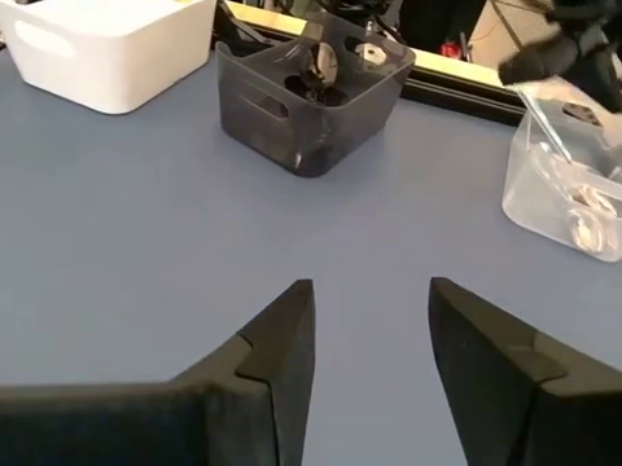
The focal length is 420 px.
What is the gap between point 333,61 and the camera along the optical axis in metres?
0.48

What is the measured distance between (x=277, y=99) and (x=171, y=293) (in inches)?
7.03

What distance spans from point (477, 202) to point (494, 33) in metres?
3.57

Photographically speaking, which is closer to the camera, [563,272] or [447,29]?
[563,272]

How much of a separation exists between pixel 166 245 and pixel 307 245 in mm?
108

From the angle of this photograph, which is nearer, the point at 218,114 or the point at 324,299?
the point at 324,299

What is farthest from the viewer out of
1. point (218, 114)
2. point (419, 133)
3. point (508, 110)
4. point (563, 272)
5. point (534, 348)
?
point (508, 110)

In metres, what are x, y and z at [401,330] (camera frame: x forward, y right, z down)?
(0.303, 0.065, 0.070)

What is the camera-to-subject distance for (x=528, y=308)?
1.111 ft

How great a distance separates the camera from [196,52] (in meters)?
0.49

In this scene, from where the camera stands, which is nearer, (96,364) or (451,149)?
(96,364)

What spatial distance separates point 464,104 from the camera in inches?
21.91

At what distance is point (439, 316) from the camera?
9.4 centimetres

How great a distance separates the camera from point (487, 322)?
0.258ft

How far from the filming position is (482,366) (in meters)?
0.07

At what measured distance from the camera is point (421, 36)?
2270mm

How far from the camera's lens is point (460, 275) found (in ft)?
1.16

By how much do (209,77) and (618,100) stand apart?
420 millimetres

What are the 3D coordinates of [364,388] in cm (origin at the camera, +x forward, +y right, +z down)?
(26.8, 3.4, 9.9)

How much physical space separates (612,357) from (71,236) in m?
0.42

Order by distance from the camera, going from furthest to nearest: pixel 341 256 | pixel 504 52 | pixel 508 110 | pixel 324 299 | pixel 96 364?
pixel 504 52
pixel 508 110
pixel 341 256
pixel 324 299
pixel 96 364

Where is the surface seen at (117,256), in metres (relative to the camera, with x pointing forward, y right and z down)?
(0.304, -0.137, 0.017)

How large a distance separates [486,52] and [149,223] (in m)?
3.28
